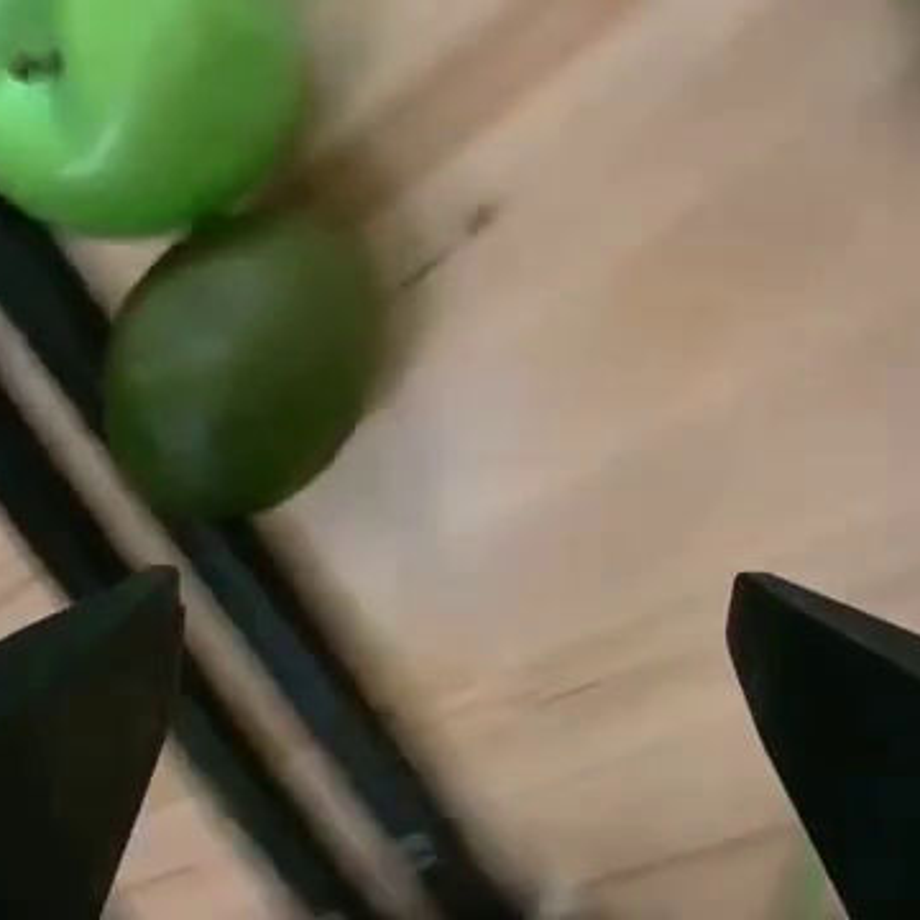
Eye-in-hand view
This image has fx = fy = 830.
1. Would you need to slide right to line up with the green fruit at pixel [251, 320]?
no
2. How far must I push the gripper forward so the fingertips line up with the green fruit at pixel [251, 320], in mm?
108 millimeters
